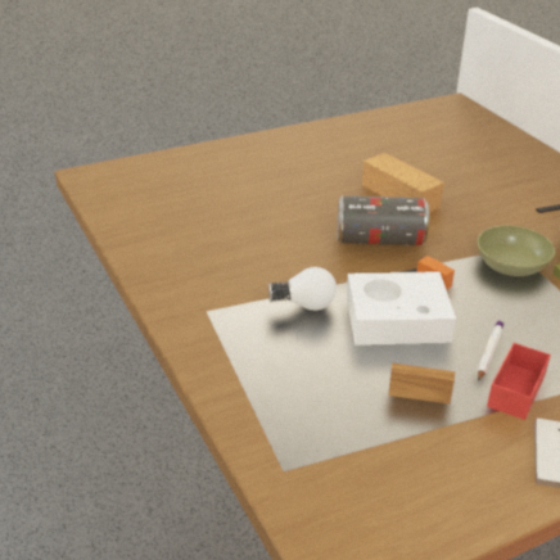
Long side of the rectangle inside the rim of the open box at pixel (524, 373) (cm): 7.9cm
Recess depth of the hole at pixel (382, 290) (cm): 1.8cm
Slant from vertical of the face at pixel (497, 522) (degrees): 90 degrees
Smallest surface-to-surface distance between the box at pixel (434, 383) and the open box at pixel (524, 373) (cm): 3.9cm
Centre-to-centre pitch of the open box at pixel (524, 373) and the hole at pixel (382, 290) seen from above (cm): 19.7cm
